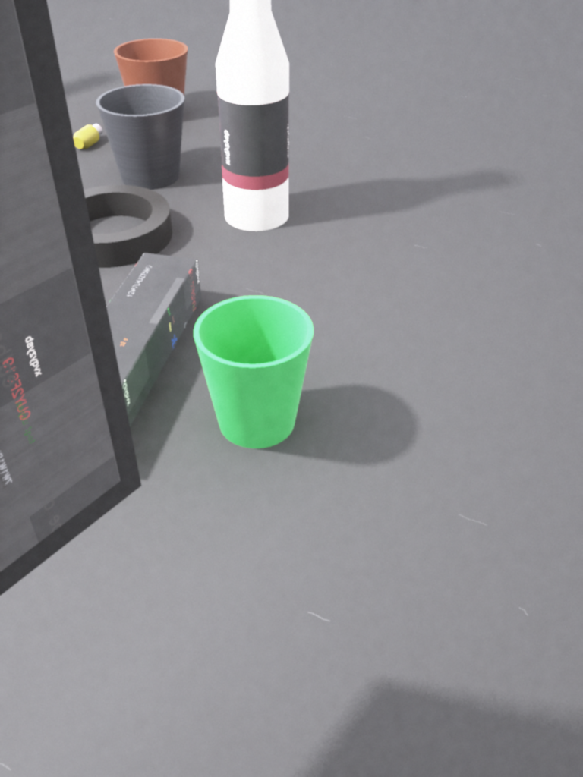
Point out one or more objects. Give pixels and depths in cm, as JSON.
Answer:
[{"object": "cup", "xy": [259, 388], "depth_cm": 42.6}]

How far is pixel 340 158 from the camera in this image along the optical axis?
31.26 inches

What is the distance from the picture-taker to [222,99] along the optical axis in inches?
24.10

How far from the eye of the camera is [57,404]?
233mm

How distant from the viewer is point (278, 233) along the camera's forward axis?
26.54 inches

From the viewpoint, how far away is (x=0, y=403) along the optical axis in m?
0.215

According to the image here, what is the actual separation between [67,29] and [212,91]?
1.190 ft

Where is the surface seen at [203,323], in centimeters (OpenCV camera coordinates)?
(-5.3, -3.9, 44.7)

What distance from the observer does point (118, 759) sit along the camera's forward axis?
0.326m

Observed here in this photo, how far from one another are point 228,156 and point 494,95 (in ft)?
1.517

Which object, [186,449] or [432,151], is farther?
[432,151]

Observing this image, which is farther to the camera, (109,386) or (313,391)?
(313,391)

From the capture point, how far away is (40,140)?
189 millimetres

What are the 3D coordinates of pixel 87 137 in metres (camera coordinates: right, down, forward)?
(-0.220, -0.271, 0.798)

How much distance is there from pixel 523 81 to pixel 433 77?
0.384 ft

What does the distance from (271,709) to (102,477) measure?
0.152 meters

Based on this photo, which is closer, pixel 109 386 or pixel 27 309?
pixel 27 309

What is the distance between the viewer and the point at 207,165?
78.0 cm
